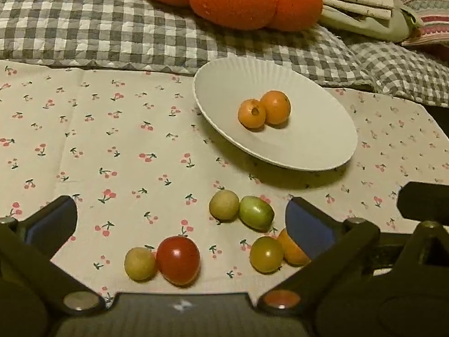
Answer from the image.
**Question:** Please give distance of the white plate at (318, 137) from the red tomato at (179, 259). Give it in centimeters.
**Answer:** Roughly 25.2 centimeters.

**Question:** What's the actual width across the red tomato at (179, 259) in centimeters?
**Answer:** Roughly 3.2 centimeters.

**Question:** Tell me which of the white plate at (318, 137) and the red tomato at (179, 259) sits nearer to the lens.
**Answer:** The red tomato.

